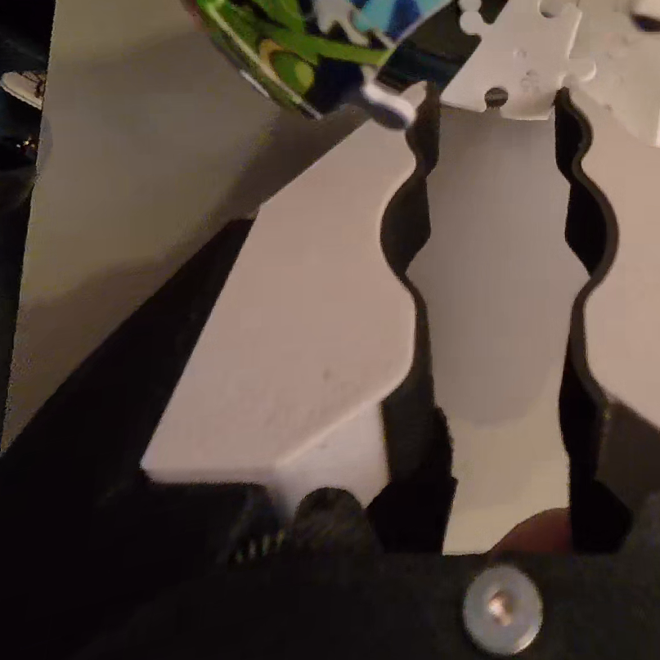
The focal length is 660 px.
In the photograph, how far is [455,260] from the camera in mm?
176

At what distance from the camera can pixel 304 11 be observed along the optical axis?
6.9 cm

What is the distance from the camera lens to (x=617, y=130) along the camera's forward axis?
0.10 metres

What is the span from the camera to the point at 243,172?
0.566 ft

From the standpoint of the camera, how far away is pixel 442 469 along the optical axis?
190 mm

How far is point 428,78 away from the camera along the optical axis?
0.11 metres

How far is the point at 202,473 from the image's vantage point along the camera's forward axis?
73 millimetres
